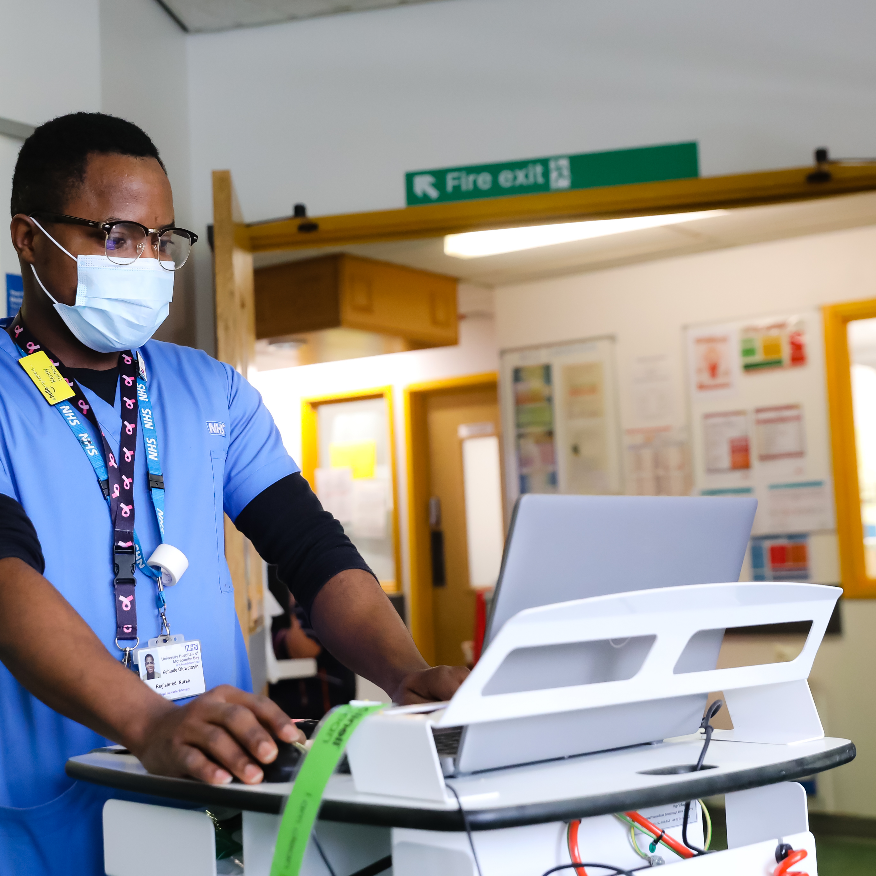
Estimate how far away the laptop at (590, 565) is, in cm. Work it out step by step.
Edges: (443, 769), (754, 500)
True span ≈ 31.0 cm
Span in pixels = sqrt((754 - 443)^2 + (769 - 500)^2) = 411 px
Focal length ≈ 1100 px
Distance = focal length * true span / span in pixels = 1100 * 31.0 / 411 = 83.0 cm
